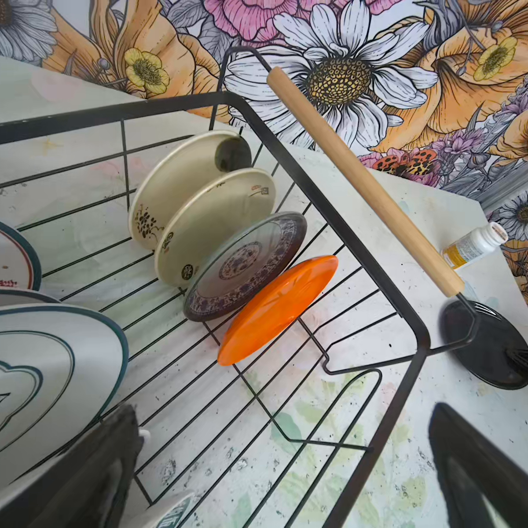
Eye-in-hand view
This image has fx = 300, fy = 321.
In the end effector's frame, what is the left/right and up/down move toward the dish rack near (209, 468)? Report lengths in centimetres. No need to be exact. It's 7cm to the left and 21cm down.
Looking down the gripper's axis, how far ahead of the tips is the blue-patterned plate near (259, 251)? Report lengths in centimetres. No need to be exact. I'd say 21cm.
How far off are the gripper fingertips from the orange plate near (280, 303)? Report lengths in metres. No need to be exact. approx 0.17m
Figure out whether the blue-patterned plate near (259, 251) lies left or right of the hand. Left.
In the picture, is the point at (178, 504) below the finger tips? Yes.
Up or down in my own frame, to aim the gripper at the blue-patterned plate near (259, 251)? It's down in the gripper's frame.
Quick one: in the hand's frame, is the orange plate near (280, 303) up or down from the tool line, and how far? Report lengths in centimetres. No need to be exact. Move the gripper 7cm down.
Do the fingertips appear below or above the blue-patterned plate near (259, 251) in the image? The fingertips appear below the blue-patterned plate near (259, 251) in the image.
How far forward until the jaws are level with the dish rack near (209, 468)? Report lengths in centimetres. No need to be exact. Still 11cm.
